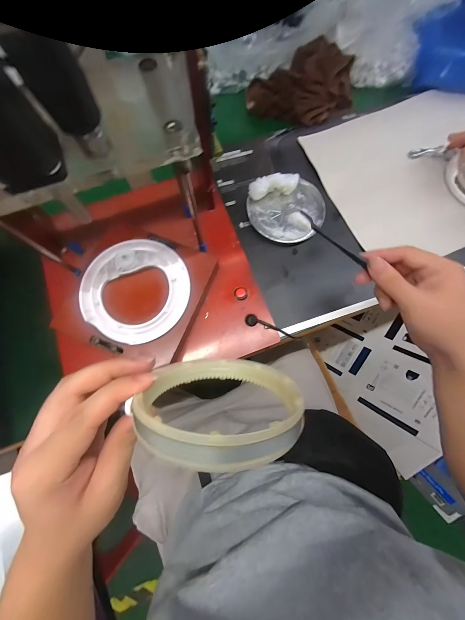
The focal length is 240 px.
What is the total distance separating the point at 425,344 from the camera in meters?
0.269

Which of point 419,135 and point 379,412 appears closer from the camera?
point 419,135

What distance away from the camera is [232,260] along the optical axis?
0.342 m

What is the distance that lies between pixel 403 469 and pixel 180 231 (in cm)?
79.4

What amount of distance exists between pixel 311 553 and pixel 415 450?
0.548m

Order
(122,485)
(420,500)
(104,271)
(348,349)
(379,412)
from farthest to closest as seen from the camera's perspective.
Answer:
(348,349) → (379,412) → (420,500) → (104,271) → (122,485)

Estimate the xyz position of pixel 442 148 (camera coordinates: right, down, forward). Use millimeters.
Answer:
(377, -290, 425)

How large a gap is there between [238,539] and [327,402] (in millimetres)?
320

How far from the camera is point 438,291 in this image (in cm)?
24.3

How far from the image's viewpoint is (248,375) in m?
0.232

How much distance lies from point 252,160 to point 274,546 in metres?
0.565

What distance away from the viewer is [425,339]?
26.2cm

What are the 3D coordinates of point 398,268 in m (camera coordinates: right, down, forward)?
(0.205, -0.052, 0.291)

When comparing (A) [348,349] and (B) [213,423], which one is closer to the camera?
(B) [213,423]

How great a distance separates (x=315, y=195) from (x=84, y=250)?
1.263 ft

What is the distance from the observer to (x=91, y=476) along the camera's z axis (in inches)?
6.71

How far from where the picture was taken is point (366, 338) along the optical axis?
887mm

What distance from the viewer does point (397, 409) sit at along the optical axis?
712 mm

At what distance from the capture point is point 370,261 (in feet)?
0.901

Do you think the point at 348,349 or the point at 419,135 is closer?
the point at 419,135

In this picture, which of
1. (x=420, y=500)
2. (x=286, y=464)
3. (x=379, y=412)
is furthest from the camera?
(x=379, y=412)

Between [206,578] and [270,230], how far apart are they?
1.501ft

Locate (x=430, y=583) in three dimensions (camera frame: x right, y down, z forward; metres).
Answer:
(0.163, 0.226, 0.195)
